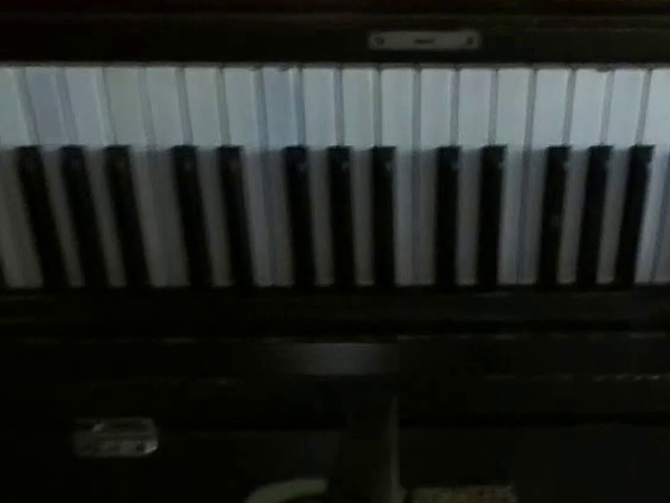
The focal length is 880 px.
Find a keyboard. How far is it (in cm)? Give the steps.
Location: (428, 163)
Opposite edges: (456, 290), (458, 16)
Size in the image = √((458 - 456)² + (290 - 16)²) = 274 px
Real size ≈ 17.3 cm
Depth = focal length × real size / size in the image = 880 × 17.3 / 274 = 55.6 cm
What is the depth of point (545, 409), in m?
0.562
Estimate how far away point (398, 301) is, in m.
0.590
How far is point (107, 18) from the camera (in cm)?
54.4
